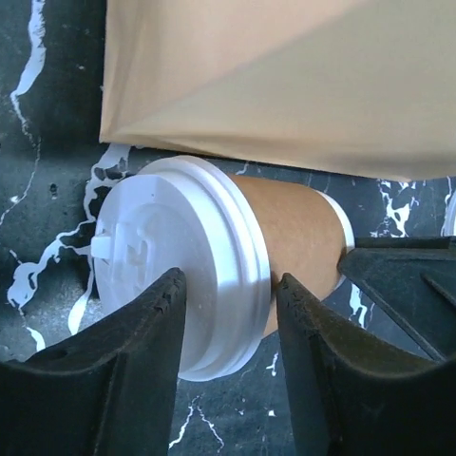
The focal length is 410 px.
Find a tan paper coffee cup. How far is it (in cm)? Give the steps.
Pixel: (307, 230)
Edge pixels: (282, 181), (326, 297)
Size in the image = √((326 - 282)² + (297 - 181)²) = 124 px
True size ≈ 5.7 cm
Depth = focal length × true size / size in the image = 410 × 5.7 / 124 = 18.8 cm
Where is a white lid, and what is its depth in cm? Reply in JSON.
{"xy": [178, 222], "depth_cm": 14.8}
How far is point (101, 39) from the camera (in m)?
0.186
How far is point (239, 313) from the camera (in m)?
0.138
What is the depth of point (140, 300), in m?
0.112
